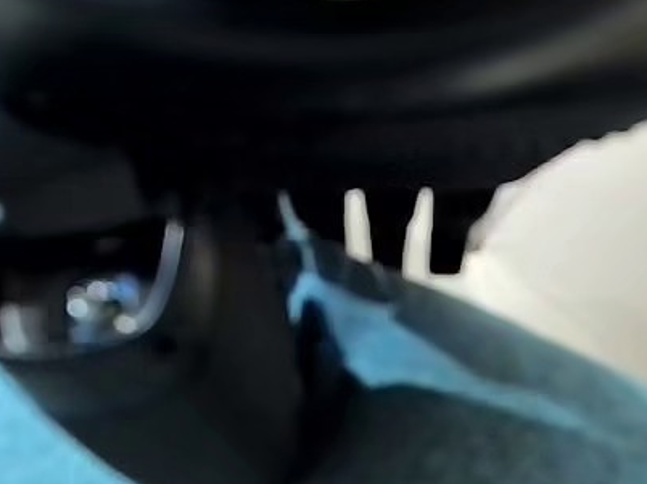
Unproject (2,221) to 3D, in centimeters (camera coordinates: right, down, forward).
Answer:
(-4.0, -0.2, 6.6)

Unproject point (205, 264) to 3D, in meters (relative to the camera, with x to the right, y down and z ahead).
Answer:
(-0.015, 0.003, 0.064)

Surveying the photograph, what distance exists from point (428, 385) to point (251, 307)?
0.157 feet

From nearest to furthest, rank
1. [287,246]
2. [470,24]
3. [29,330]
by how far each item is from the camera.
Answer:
[470,24] < [29,330] < [287,246]

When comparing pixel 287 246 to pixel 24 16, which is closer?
pixel 24 16

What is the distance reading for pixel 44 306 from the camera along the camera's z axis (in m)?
0.07

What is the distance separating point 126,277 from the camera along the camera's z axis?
0.07m

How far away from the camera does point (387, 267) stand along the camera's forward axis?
0.402 ft

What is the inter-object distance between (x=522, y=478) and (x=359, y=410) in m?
0.03

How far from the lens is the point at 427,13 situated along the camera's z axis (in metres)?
0.05

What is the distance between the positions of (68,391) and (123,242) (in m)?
0.02

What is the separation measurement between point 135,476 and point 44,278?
0.107 ft

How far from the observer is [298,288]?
0.359ft

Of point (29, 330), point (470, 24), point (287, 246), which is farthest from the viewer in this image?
point (287, 246)

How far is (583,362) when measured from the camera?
10.0 cm

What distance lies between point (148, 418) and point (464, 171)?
0.05 meters

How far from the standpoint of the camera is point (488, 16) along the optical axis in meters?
0.05

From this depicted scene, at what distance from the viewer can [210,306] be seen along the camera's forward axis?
6.4 cm

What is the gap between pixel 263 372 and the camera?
7.4 centimetres

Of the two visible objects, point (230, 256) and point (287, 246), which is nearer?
point (230, 256)

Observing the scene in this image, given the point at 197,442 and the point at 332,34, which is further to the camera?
the point at 197,442

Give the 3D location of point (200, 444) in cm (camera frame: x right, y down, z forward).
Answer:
(-1.8, 3.0, 7.1)
